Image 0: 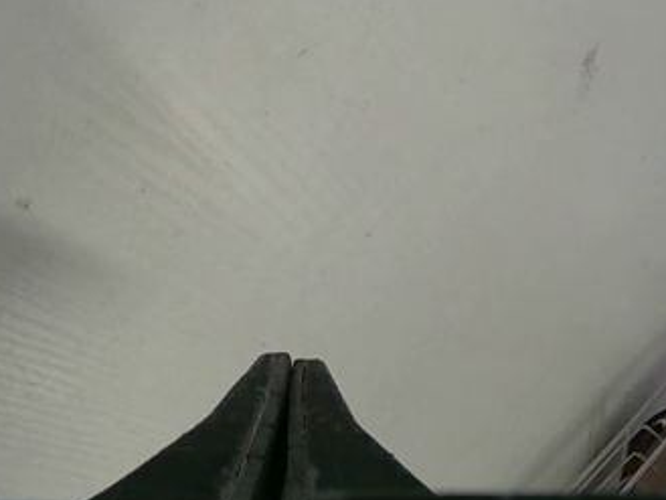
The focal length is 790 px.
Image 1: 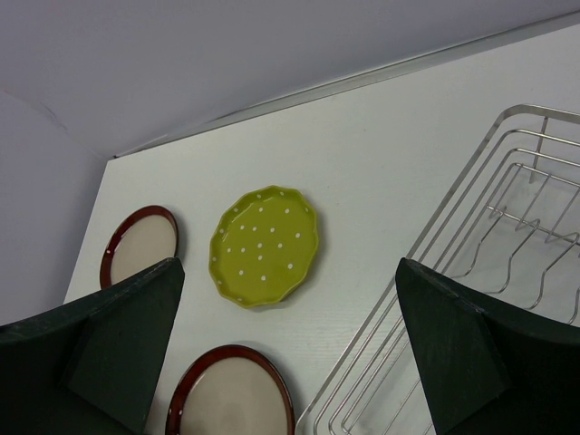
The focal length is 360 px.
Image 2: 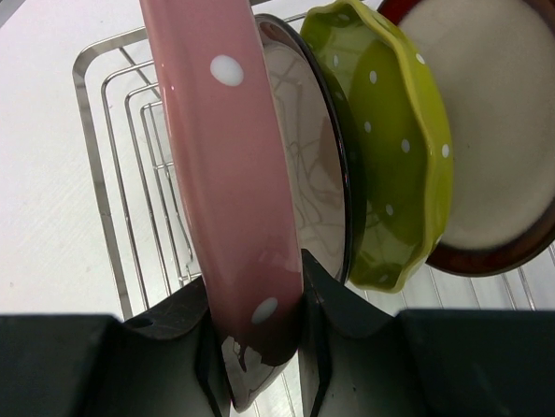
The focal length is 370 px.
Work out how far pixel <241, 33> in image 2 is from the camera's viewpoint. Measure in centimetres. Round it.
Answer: Pixel <241, 33> in image 2 sits about 8 cm away.
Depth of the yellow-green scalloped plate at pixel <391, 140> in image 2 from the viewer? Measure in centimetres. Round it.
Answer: Roughly 21 cm.
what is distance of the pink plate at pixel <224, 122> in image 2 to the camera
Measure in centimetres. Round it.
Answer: I'd say 8 cm.
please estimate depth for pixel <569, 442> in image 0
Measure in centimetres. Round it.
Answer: It's roughly 53 cm from the lens.
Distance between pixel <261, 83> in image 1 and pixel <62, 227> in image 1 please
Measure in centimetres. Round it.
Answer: Close to 56 cm.
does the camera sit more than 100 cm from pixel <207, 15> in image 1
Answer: no
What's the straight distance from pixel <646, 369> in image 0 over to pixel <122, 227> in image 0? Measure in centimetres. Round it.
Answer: ~51 cm
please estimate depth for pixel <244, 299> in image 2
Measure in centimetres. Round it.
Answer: Pixel <244, 299> in image 2 sits about 9 cm away.
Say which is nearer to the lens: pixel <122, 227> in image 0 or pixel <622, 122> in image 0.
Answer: The closer one is pixel <122, 227> in image 0.
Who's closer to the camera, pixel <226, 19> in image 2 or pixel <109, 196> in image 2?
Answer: That would be pixel <226, 19> in image 2.
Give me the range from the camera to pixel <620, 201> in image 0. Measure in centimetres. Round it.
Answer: About 43 cm.
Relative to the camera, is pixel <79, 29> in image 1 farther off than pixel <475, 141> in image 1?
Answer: yes
